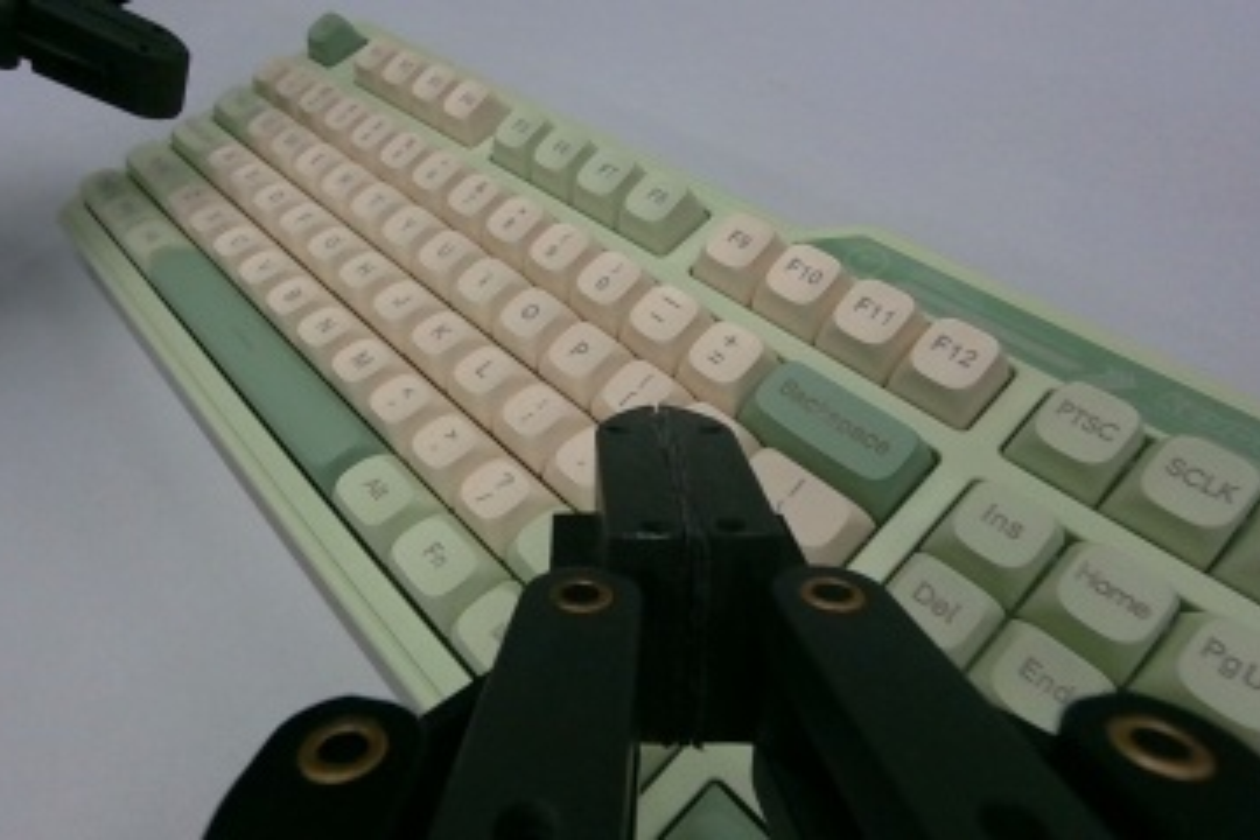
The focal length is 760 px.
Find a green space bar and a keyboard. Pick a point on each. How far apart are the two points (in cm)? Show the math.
Green space bar: at (306, 411), depth ≈ 18.7 cm
Keyboard: at (414, 274), depth ≈ 21.4 cm
Difference in the image plane ≈ 4.4 cm
Depth difference = 21.4 - 18.7 = 2.7 cm
Distance = sqrt(difference in the image plane^2 + depth difference^2) = sqrt(4.4^2 + 2.7^2) = 5.2 cm
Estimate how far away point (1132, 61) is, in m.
0.26
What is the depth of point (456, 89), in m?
0.25
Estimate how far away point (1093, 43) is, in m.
0.27
